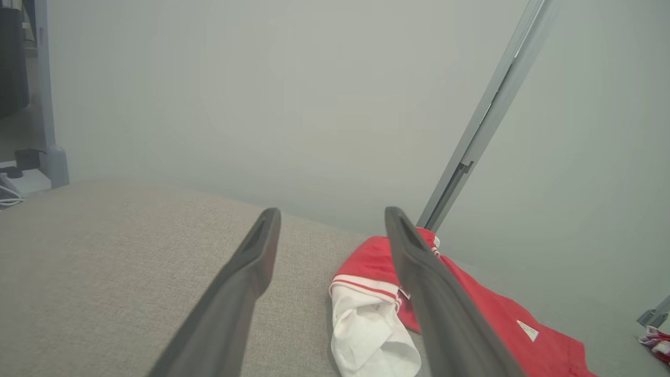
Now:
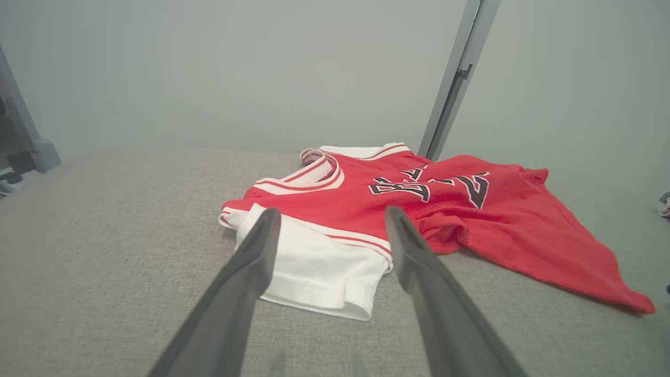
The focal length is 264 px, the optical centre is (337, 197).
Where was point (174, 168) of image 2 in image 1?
[181, 215]
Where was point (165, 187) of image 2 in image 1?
[168, 234]
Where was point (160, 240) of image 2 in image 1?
[152, 295]
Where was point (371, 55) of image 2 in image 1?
[383, 138]
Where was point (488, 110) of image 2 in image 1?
[484, 204]
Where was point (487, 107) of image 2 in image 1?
[483, 201]
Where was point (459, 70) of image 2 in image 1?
[461, 164]
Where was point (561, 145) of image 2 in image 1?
[549, 248]
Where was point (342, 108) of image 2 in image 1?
[348, 178]
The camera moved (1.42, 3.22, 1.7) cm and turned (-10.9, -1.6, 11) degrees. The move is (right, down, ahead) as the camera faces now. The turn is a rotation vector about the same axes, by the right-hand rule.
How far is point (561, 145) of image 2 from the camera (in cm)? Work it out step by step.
Match in image 1: (549, 248)
Lens distortion: too large to triangulate
Estimated depth ~ 74.3 cm
